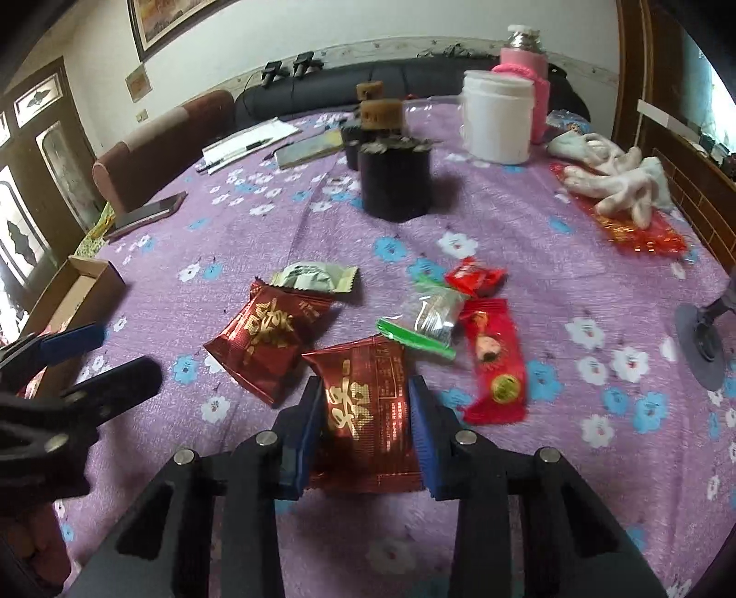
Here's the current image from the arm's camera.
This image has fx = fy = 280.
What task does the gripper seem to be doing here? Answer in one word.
Grasping
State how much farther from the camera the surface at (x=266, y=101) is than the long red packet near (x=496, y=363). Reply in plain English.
99.3 cm behind.
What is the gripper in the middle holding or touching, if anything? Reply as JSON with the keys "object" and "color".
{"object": "wrapped packet with gold writing", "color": "dark red"}
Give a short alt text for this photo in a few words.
Gripper among wrapped snacks on a table
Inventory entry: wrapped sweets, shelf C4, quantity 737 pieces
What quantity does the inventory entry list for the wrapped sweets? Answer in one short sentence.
The entry lists 737 pieces.
